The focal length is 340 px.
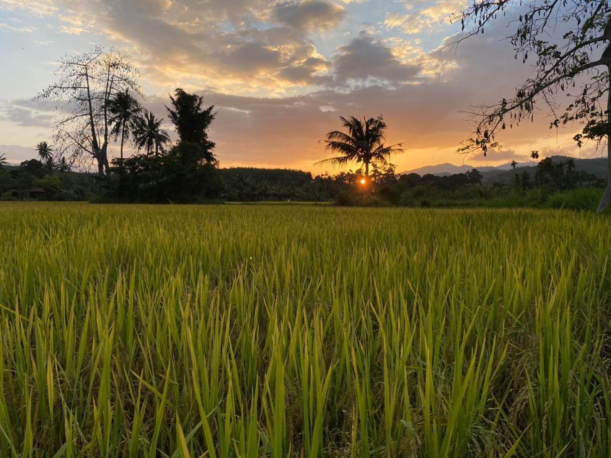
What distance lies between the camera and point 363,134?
25971mm

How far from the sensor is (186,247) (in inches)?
91.5

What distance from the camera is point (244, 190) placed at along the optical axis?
46.0 meters

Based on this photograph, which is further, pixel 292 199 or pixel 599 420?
pixel 292 199

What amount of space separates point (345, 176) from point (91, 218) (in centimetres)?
4692

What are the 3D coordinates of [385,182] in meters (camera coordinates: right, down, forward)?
(6.97, -4.09, 29.32)

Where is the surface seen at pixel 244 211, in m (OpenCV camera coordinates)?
(-1.54, -0.45, 8.47)

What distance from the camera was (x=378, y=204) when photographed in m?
20.6

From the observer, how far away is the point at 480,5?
5754 millimetres

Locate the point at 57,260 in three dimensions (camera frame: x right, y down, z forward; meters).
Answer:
(-1.38, 0.17, 1.90)

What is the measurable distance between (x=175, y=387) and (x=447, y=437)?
1.63 ft

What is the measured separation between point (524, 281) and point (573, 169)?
2812 inches

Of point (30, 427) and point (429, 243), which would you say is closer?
point (30, 427)

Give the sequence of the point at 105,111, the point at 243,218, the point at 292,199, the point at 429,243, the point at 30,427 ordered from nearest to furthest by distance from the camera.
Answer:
1. the point at 30,427
2. the point at 429,243
3. the point at 243,218
4. the point at 105,111
5. the point at 292,199

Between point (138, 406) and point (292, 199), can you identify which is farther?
point (292, 199)

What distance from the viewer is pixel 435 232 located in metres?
3.25

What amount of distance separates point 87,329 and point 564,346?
1.21 meters

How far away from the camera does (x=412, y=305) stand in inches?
52.8

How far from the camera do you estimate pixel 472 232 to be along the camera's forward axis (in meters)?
3.43

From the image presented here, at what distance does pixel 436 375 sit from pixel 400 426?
1.08 feet

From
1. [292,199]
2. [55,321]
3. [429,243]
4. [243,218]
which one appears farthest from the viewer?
[292,199]

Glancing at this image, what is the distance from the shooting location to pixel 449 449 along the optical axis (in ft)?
1.67

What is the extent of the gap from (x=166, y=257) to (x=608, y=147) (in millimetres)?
8661
